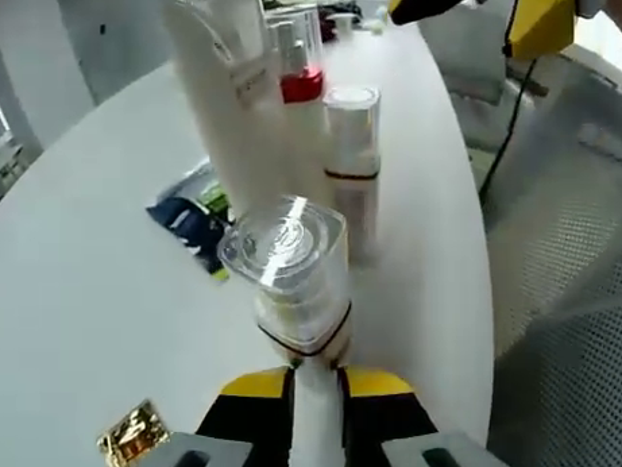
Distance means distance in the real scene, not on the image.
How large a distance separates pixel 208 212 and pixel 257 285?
0.675 feet

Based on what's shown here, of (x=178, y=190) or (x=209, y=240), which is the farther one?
(x=178, y=190)

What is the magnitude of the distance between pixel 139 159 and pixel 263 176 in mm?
367

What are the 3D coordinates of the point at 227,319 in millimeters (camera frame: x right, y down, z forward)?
(-58, 59, 187)

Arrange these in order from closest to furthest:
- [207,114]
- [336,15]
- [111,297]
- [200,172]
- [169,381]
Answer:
1. [207,114]
2. [169,381]
3. [111,297]
4. [200,172]
5. [336,15]

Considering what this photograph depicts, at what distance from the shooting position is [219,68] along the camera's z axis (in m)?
0.074

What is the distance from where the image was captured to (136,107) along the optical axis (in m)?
0.597

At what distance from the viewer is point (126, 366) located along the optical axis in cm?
16.5

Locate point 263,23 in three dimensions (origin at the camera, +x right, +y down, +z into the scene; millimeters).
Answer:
(-19, -85, 91)

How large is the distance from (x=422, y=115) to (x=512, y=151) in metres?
0.167

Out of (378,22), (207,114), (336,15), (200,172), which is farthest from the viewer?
(378,22)

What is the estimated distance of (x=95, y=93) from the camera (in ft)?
7.090

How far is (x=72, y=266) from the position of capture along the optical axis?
0.241 metres

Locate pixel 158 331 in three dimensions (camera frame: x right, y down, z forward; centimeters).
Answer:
(-11.5, 7.2, 18.4)

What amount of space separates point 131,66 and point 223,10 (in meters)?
3.087

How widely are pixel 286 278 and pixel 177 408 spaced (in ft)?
0.494

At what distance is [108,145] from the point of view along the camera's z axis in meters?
0.453

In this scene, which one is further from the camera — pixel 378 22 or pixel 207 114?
pixel 378 22

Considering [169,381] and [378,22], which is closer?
[169,381]

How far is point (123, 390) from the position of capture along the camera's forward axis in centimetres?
15.2

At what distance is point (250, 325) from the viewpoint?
0.599 feet

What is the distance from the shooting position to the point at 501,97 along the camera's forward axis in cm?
109.2

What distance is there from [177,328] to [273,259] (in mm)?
156
